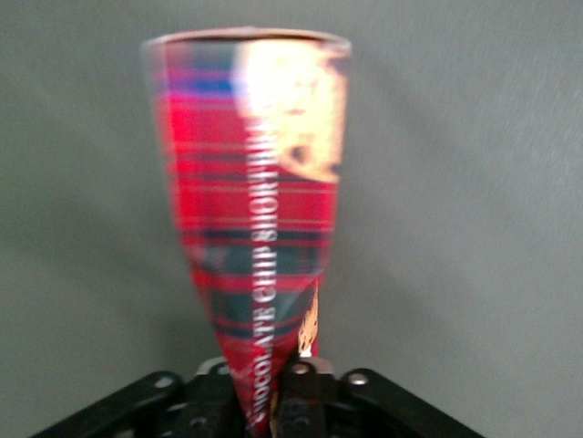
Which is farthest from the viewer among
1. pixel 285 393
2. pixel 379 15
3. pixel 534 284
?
pixel 534 284

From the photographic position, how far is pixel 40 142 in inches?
6.58

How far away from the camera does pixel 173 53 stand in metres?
0.099

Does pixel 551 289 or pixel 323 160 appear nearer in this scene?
pixel 323 160

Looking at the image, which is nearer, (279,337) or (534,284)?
(279,337)

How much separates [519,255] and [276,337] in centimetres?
13.7

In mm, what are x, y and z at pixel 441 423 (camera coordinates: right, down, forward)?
(37, 50, 88)

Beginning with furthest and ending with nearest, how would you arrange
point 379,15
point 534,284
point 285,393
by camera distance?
point 534,284
point 379,15
point 285,393

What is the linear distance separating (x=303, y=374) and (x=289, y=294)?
1.02 inches

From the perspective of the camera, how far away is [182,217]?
0.111 metres

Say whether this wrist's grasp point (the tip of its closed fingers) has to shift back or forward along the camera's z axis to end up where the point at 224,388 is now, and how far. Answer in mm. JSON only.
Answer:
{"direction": "back", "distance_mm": 57}

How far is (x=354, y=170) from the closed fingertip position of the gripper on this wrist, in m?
0.087

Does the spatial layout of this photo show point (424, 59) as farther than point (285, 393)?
Yes

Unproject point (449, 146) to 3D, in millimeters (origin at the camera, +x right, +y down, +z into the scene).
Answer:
(70, -35, 159)

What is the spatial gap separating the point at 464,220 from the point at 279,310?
0.111 metres

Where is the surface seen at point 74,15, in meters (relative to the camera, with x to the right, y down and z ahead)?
(-0.091, -0.087, 0.146)

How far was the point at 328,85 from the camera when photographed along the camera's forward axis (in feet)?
0.391

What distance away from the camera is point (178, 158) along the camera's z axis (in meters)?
0.107

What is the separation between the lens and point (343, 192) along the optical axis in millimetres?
170

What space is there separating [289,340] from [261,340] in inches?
0.42

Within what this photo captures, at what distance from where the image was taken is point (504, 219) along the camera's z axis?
17.1 centimetres

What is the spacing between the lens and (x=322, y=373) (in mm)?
119

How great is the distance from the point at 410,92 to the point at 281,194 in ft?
0.271

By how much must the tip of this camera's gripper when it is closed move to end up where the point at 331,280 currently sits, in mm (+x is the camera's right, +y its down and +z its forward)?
(32, -22, 27)

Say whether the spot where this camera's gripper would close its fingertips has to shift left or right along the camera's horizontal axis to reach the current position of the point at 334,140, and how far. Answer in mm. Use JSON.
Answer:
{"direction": "right", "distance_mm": 28}

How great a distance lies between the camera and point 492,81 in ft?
0.485

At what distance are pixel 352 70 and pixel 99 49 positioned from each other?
0.356ft
